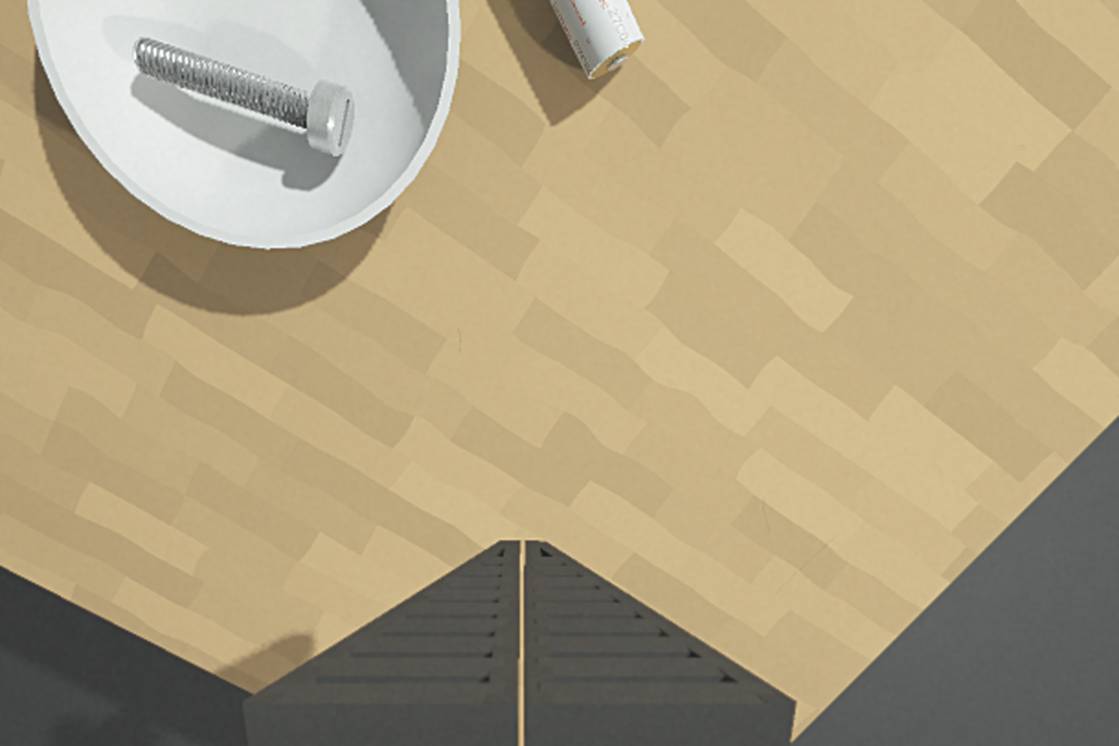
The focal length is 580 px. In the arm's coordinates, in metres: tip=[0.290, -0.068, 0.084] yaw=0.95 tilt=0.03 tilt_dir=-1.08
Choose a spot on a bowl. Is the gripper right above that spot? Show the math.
Bowl: at (237, 149)
Where the gripper would land: (526, 418)
Offset right in the image ≈ -0.091 m
Offset up in the image ≈ 0.087 m
Image right, in the arm's axes = (cos(yaw), sin(yaw)) = (cos(0.95), sin(0.95)) = (0.582, 0.813)
Image up, in the arm's axes = (-sin(yaw), cos(yaw)) = (-0.813, 0.582)
Move = offset right × image right + offset up × image up = -0.091 × (0.582, 0.813) + 0.087 × (-0.813, 0.582) = (-0.124, -0.023) m
Target = tip + move = (0.290, -0.068) + (-0.124, -0.023) = (0.166, -0.091) m
Distance to move = √((-0.124)² + (-0.023)²) = 0.126 m
Lined up (within 0.02 m)? 0.126 ≥ 0.02, so no
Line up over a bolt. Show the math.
Bolt: at (254, 92)
Where the gripper would land: (526, 418)
Offset right in the image ≈ -0.077 m
Offset up in the image ≈ 0.100 m
Image right, in the arm's axes = (cos(yaw), sin(yaw)) = (cos(0.95), sin(0.95)) = (0.582, 0.813)
Image up, in the arm's axes = (-sin(yaw), cos(yaw)) = (-0.813, 0.582)
Move = offset right × image right + offset up × image up = -0.077 × (0.582, 0.813) + 0.100 × (-0.813, 0.582) = (-0.126, -0.004) m
Target = tip + move = (0.290, -0.068) + (-0.126, -0.004) = (0.164, -0.072) m
Distance to move = √((-0.126)² + (-0.004)²) = 0.126 m
Lined up to begin with (within 0.02 m)? 0.126 ≥ 0.02, so no
